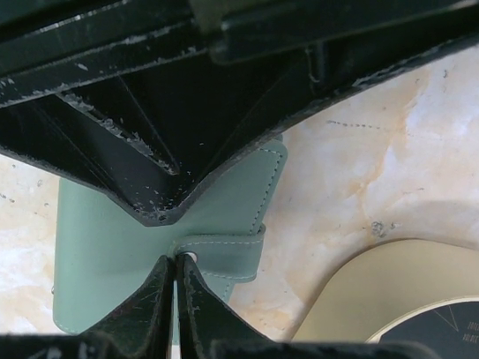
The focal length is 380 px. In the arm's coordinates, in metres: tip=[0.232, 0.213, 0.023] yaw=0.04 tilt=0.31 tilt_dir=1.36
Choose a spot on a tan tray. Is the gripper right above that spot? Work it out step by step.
Tan tray: pixel (410, 277)
Where the gripper would land: (173, 233)
Offset right in the picture ~ 0.092 m
Offset up in the picture ~ -0.005 m
Picture right, in the arm's axes = (cos(yaw), sin(yaw)) = (cos(0.04), sin(0.04)) = (0.999, 0.040)
Picture up, in the arm's axes = (-sin(yaw), cos(yaw)) = (-0.040, 0.999)
Move = offset right * picture right + offset up * picture up = 0.092 * (0.999, 0.040) + (-0.005) * (-0.040, 0.999) = (0.092, -0.001) m
New position = tip + move = (0.232, 0.213) + (0.092, -0.001) = (0.324, 0.212) m
Length of the move = sqrt(0.092**2 + (-0.001)**2) = 0.092 m
Lined up (within 0.02 m)? 0.092 >= 0.02, so no
